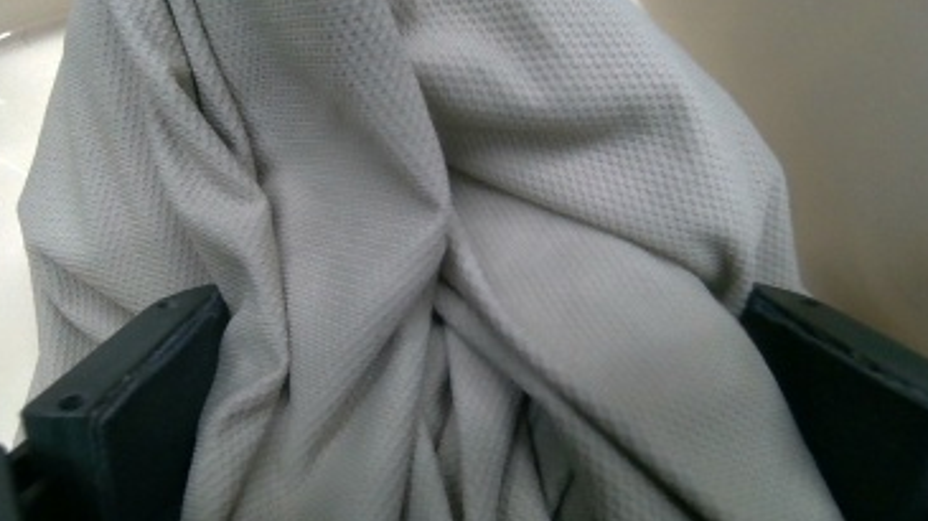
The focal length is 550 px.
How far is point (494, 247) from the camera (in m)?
0.077
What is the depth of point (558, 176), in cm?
7.4
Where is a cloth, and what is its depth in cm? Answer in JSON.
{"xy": [387, 163], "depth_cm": 7.1}
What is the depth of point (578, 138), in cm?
7.1
